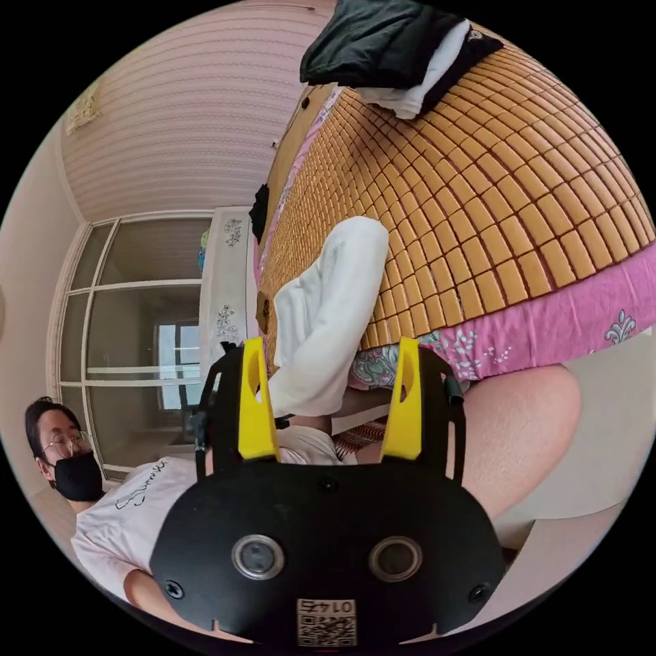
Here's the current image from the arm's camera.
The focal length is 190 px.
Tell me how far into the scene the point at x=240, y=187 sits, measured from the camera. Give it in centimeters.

about 153 centimeters

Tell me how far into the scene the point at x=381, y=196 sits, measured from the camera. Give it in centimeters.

about 26 centimeters

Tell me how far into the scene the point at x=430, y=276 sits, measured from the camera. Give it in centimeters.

about 21 centimeters

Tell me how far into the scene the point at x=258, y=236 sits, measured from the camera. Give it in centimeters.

about 155 centimeters

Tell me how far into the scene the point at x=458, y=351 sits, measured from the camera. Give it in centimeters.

about 18 centimeters

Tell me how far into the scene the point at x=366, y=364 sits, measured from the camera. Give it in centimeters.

about 34 centimeters

